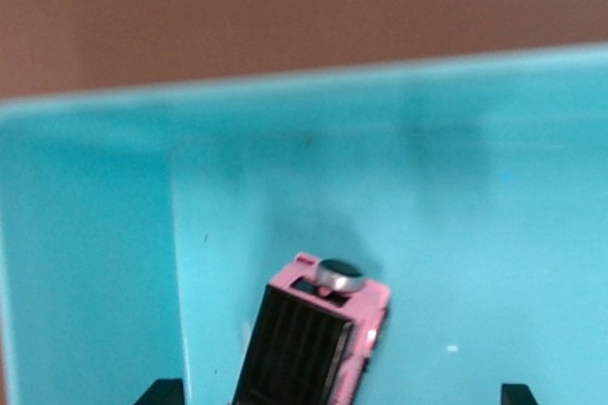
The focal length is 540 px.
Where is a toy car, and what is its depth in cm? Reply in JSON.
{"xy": [321, 314], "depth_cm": 21.6}
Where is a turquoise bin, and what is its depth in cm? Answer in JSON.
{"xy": [587, 221], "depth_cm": 24.0}
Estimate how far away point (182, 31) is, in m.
0.284
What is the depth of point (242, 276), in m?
0.281
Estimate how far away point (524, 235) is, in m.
0.247
